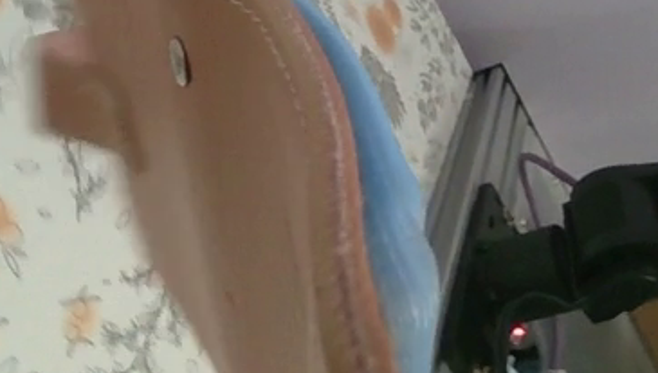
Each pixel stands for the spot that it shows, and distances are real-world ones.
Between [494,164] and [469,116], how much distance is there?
0.173 ft

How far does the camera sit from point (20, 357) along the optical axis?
10.02 inches

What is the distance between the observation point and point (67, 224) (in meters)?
0.286

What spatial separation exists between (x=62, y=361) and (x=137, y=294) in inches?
1.72

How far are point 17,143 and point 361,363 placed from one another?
240 millimetres

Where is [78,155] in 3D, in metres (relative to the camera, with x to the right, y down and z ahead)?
(-0.096, -0.012, 0.301)

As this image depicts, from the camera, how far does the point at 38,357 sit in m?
0.260

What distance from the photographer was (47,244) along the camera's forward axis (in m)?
0.277

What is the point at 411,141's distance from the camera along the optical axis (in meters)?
0.564

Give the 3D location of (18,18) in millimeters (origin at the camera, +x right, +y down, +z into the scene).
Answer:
(-117, -64, 295)

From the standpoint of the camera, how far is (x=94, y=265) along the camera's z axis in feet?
0.956

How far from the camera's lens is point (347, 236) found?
73 millimetres

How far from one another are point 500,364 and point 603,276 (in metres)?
0.093

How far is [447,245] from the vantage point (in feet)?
1.813

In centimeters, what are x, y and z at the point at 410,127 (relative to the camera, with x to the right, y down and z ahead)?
(6.0, -4.4, 57.2)

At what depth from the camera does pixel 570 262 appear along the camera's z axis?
52.2 centimetres

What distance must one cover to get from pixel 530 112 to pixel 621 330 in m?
0.266

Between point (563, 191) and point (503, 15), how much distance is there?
213 mm
